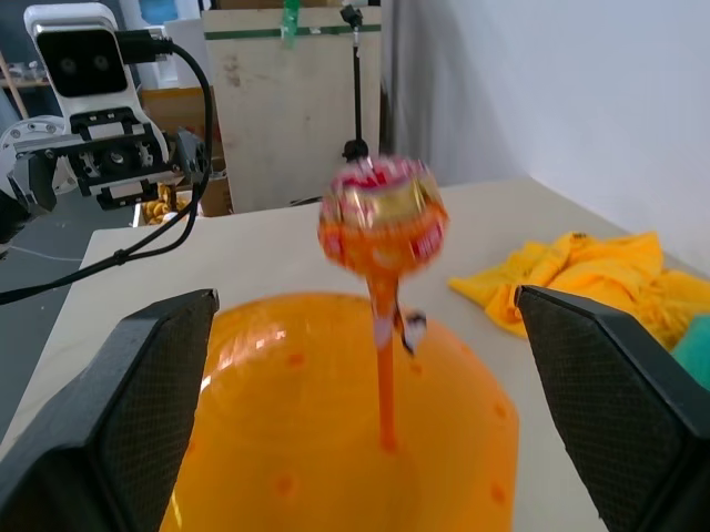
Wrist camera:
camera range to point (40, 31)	23cm
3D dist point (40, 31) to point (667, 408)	30cm
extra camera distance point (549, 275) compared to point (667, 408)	40cm
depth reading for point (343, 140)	106cm
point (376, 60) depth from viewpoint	98cm
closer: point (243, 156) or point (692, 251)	Point (692, 251)
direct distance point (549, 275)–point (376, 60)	73cm
